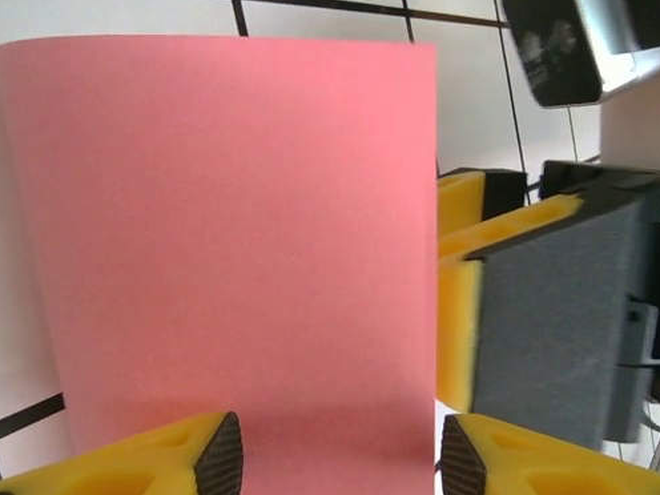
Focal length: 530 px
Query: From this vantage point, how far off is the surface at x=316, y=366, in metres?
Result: Approx. 0.093 metres
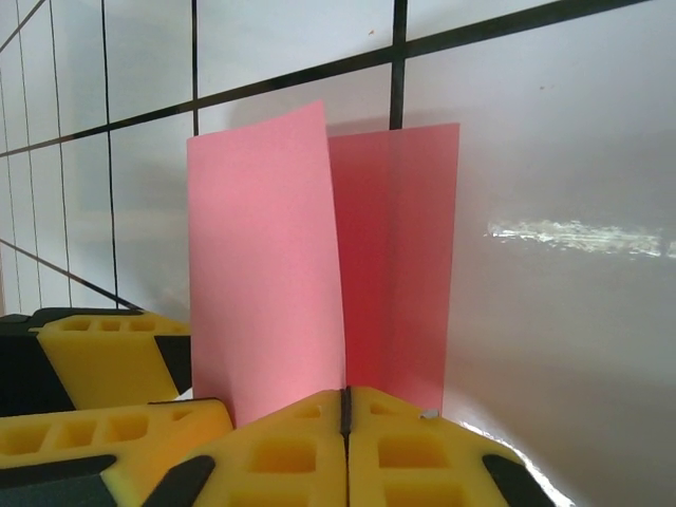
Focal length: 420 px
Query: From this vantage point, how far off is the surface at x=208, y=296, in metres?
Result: Approx. 0.137 metres
